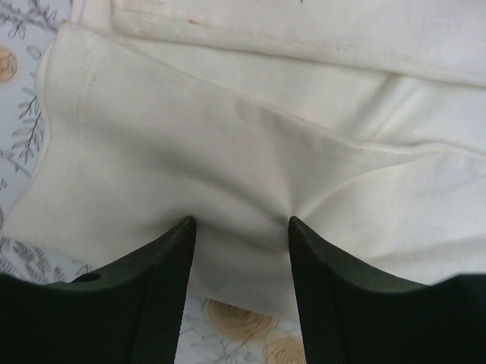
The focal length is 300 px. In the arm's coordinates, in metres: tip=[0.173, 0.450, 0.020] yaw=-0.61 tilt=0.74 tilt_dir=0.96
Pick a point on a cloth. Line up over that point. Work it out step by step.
Cloth: pixel (240, 140)
Where the gripper would land: (240, 221)
Error right in the picture ≈ -0.001 m
Error up in the picture ≈ 0.041 m
Picture right, in the arm's axes = (cos(yaw), sin(yaw)) = (cos(-0.61), sin(-0.61)) = (0.820, -0.573)
Picture up, in the arm's axes = (-sin(yaw), cos(yaw)) = (0.573, 0.820)
Move = error right * picture right + error up * picture up = -0.001 * (0.820, -0.573) + 0.041 * (0.573, 0.820) = (0.023, 0.034) m
Target = tip + move = (0.173, 0.450) + (0.023, 0.034) = (0.196, 0.484) m
Distance to move = sqrt(0.023^2 + 0.034^2) = 0.041 m
Already lined up (within 0.02 m)? 0.041 >= 0.02, so no
